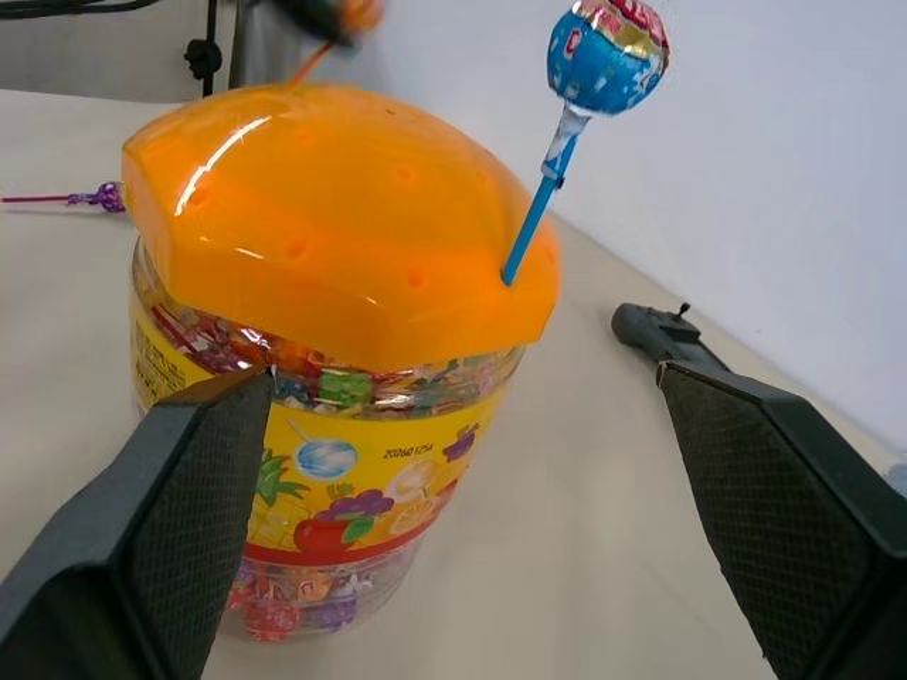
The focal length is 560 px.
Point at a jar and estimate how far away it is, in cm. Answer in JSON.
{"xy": [391, 346], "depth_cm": 13.2}
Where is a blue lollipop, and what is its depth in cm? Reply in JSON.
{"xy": [610, 50], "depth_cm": 12.0}
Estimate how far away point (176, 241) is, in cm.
12.5
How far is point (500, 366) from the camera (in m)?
0.168
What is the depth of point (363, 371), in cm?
14.3
